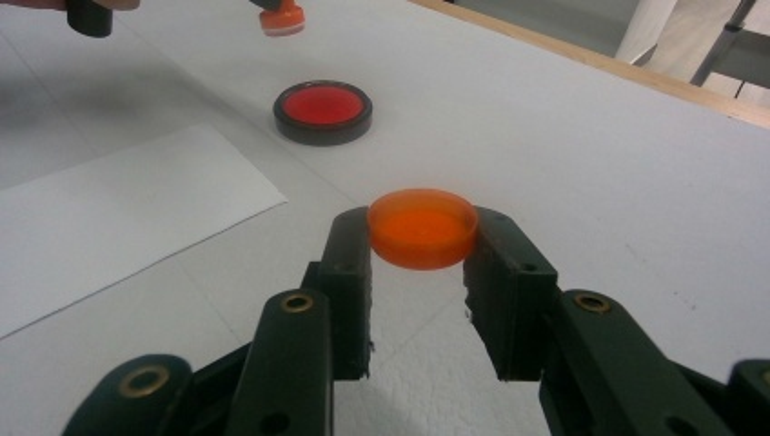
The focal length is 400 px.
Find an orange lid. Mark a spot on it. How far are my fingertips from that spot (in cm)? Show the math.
Where the fingertips would meet: at (415, 240), depth ≈ 11.2 cm
Orange lid: at (422, 226), depth ≈ 8.7 cm
Ahead = object depth − fingertip depth = 8.7 − 11.2 = -2.5 cm
Right of the fingertips ≈ -0.1 cm
Down from the fingertips ≈ -0.5 cm
Distance = √(ahead² + right² + down²) = √((-2.5)² + (-0.1)² + (-0.5)²) = 2.6 cm
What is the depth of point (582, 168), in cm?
25.8
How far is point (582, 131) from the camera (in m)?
0.291
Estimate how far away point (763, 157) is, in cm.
27.6
